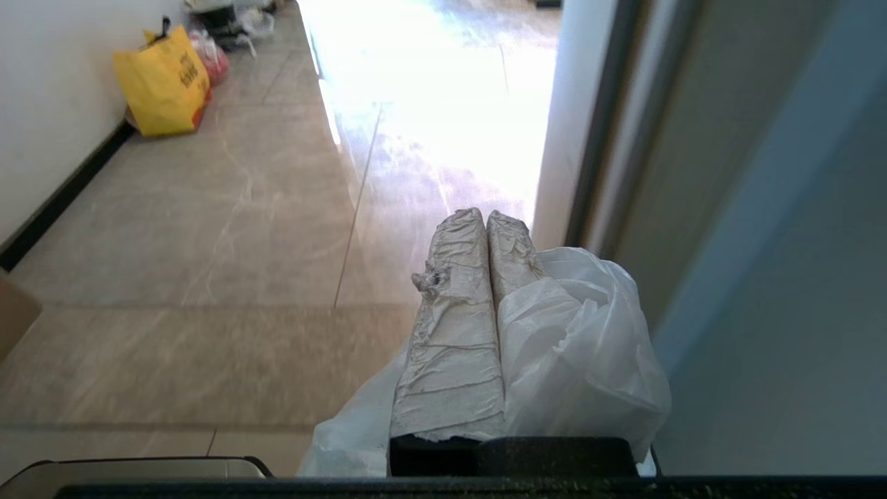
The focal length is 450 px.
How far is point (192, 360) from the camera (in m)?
0.855
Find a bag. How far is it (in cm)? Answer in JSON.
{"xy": [161, 71], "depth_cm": 127.7}
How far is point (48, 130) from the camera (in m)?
1.149
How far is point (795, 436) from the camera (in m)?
0.377
